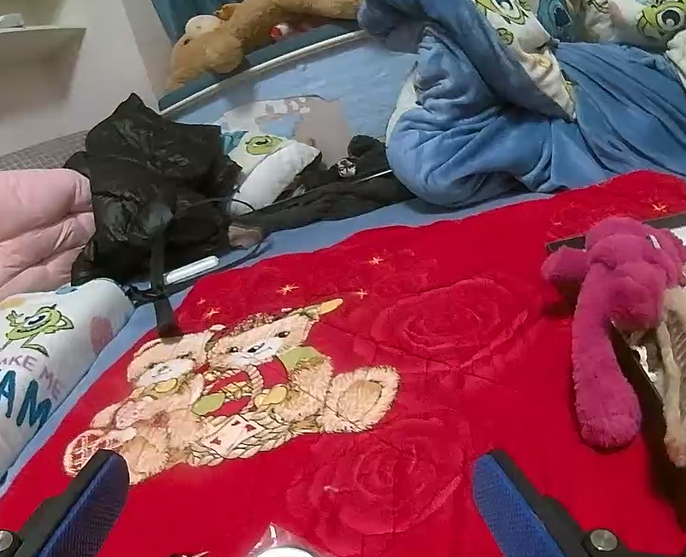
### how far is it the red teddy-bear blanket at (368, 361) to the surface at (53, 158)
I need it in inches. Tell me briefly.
From the red teddy-bear blanket at (368, 361) to the surface at (53, 158) it is 56.1 in.

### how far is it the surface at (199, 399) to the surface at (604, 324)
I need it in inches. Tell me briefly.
From the surface at (199, 399) to the surface at (604, 324) it is 14.3 in.

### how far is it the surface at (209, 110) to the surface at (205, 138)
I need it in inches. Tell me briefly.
From the surface at (209, 110) to the surface at (205, 138) it is 7.0 in.

